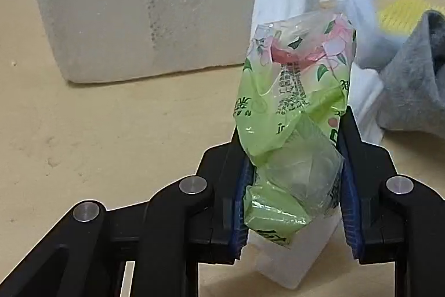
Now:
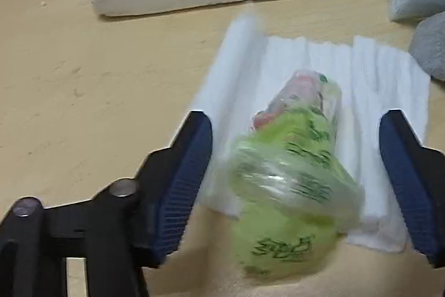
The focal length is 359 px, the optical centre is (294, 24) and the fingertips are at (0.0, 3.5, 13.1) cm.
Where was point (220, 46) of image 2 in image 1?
[184, 116]
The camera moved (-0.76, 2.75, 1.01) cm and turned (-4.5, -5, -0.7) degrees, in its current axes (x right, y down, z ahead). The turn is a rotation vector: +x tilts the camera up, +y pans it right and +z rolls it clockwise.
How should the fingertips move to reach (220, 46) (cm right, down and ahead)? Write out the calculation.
Same point in image 1: (184, 116)
Lens distortion: too large to triangulate
Estimated depth ≈ 20.9 cm
Right of the camera = (x - centre x) × depth / focal length = (220 - 294) × 20.9 / 359 = -4.3 cm
Down from the camera = (y - centre y) × depth / focal length = (46 - 24) × 20.9 / 359 = 1.3 cm
From the fingertips = (right, down, depth) - fingertips = (-4.3, 1.3, 20.9) - (0.0, 3.5, 13.1) = (-4.3, -2.2, 7.8) cm
If I closed now, would that point be between the fingertips? no
